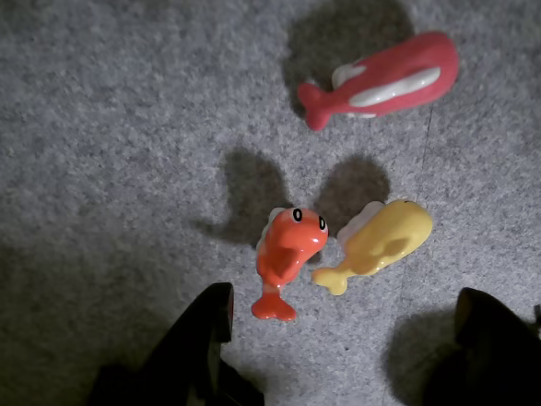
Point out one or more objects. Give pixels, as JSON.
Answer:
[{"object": "egg sudhi", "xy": [382, 246]}, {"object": "shrimp sushi", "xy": [287, 256]}]

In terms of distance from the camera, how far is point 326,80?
0.481ft

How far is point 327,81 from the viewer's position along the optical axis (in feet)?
0.483

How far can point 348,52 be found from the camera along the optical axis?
14.1 cm

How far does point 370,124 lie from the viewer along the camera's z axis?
0.534ft
